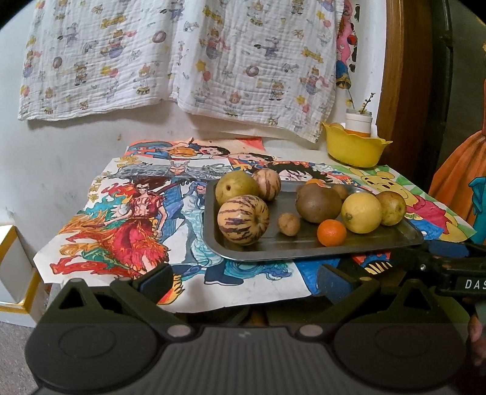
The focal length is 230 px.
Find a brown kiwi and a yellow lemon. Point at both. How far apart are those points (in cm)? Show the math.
Brown kiwi: pixel (318, 203), depth ≈ 26.8 cm
Yellow lemon: pixel (361, 209), depth ≈ 25.0 cm
Offset in the image plane ≈ 5.4 cm
Depth offset = 26.8 − 25.0 = 1.8 cm
Straight-line distance = √(offset in the image plane² + depth offset²) = √(5.4² + 1.8²) = 5.7 cm
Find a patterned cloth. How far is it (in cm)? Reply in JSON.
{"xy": [248, 60], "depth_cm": 50.1}
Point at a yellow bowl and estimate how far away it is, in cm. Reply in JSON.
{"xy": [353, 150], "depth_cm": 54.6}
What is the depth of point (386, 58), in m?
0.512
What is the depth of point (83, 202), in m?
0.578
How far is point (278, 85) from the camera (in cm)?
55.4
